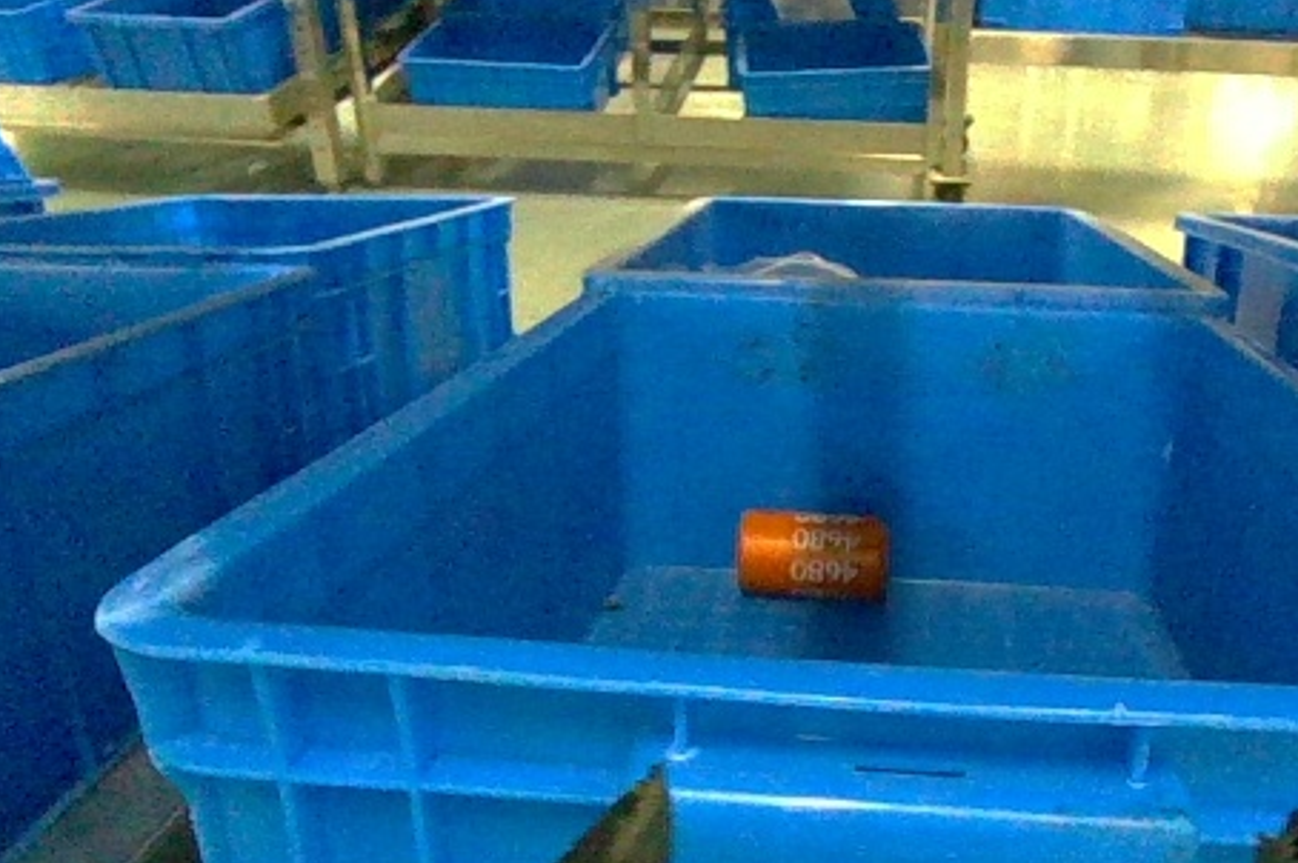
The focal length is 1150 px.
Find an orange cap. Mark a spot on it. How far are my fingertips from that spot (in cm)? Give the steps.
Where the fingertips would meet: at (923, 815), depth ≈ 10.1 cm
Orange cap: at (816, 552), depth ≈ 60.2 cm
Ahead = object depth - fingertip depth = 60.2 - 10.1 = 50.1 cm
Right of the fingertips ≈ -1.2 cm
Down from the fingertips ≈ -2.4 cm
Total distance = sqrt(ahead^2 + right^2 + down^2) = sqrt(50.1^2 + (-1.2)^2 + (-2.4)^2) = 50.2 cm
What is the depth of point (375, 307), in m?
0.766
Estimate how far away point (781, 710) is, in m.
0.206
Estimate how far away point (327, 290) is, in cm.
69.5
